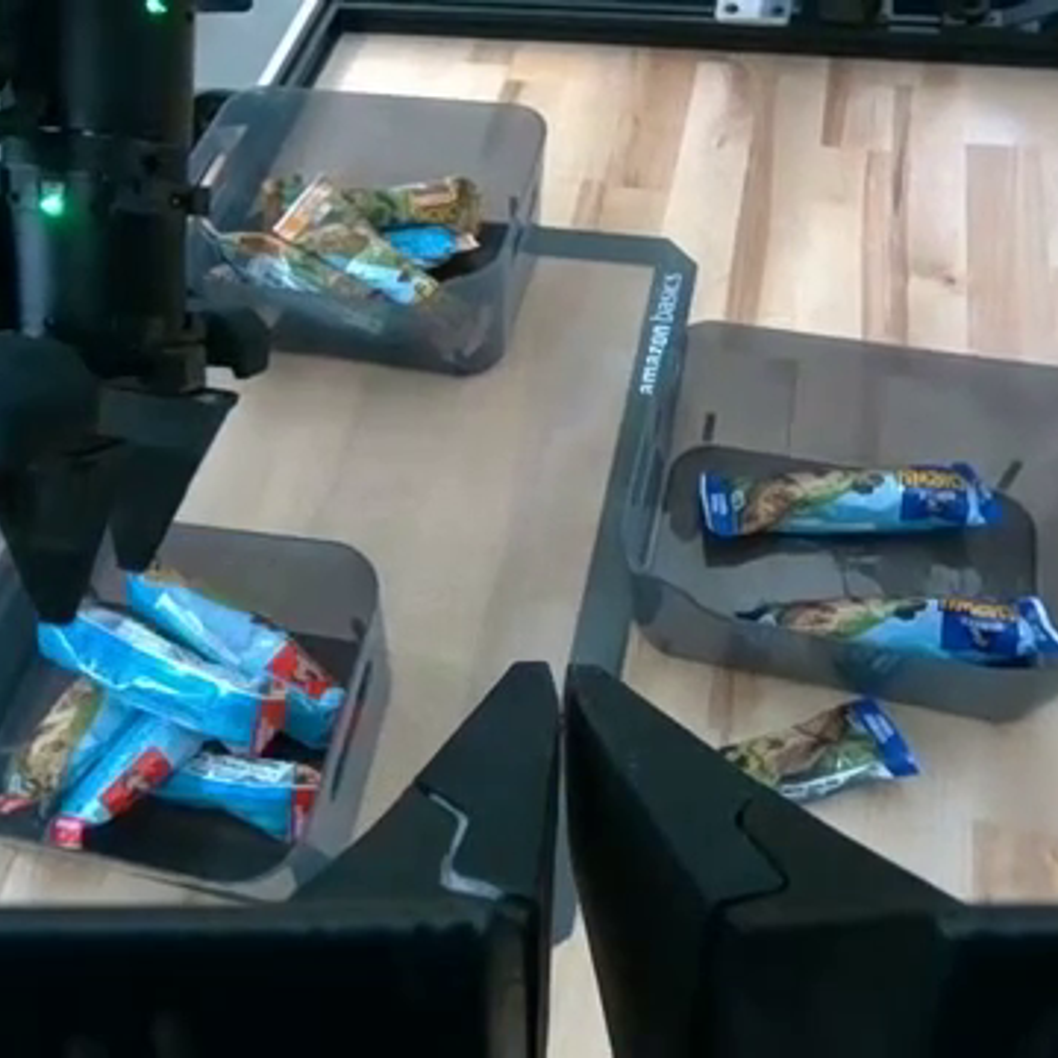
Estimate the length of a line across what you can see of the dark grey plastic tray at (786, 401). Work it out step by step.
Real size ≈ 15.6 cm
Edge pixels: (875, 692), (919, 351)
Size in pixels = sqrt((919 - 875)^2 + (692 - 351)^2) = 344 px
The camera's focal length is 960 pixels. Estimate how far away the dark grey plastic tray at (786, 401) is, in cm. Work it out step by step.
Depth = focal length * real size / size in pixels = 960 * 15.6 / 344 = 43.5 cm
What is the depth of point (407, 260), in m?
0.522
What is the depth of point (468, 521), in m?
0.484
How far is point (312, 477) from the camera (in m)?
0.508
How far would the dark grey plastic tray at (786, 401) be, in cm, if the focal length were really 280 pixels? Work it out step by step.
Depth = focal length * real size / size in pixels = 280 * 15.6 / 344 = 12.7 cm
